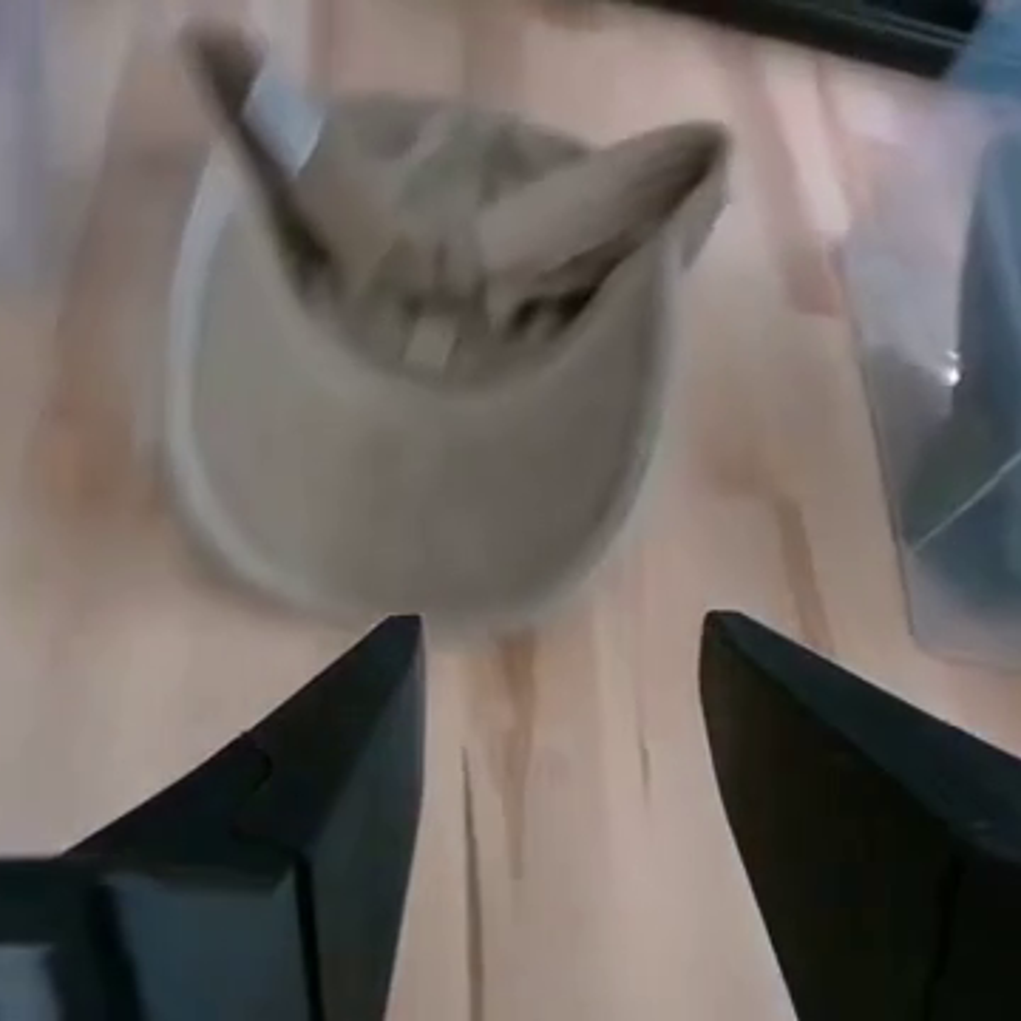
(1) Quick check: width of the tan hat?
Solution: 14.5 cm.
(2) What's the distance from my viewpoint to the tan hat?
Solution: 31.8 cm.
